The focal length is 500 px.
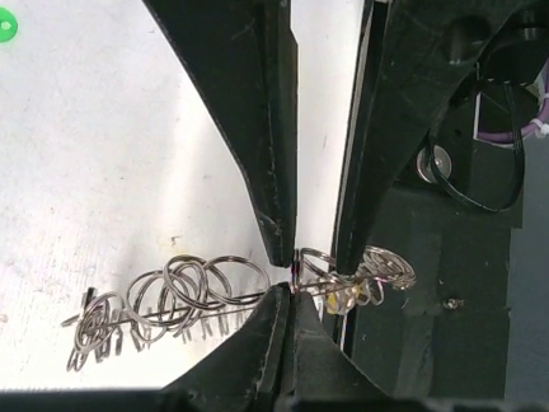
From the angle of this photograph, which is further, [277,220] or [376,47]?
[277,220]

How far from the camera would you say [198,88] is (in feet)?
0.32

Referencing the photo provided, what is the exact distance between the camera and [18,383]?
0.29m

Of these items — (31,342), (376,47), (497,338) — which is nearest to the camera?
(376,47)

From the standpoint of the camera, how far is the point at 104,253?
311 millimetres

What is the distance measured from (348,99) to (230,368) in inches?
12.33

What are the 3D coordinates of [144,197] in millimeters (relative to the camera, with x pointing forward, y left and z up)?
(323, 82, 5)

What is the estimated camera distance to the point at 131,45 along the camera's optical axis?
338 millimetres

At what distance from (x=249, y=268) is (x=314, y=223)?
0.186 ft

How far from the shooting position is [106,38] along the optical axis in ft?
1.10

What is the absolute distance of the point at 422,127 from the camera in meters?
0.10

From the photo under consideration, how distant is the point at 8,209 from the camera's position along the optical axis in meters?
0.30

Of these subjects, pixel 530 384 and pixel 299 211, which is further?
pixel 530 384

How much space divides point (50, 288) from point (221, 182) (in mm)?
123

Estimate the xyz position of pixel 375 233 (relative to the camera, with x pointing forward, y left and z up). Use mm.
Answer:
(361, -74, -20)

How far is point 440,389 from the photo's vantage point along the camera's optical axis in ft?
1.16

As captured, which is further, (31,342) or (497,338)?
(497,338)

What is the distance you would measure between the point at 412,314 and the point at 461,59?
30.2 cm

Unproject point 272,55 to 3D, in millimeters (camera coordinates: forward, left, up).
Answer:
(90, 0, 26)

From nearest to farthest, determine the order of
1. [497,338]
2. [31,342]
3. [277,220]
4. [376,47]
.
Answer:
[376,47]
[277,220]
[31,342]
[497,338]

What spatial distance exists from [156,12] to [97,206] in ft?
0.82

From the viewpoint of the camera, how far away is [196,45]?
0.09 meters

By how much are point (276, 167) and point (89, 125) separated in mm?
245
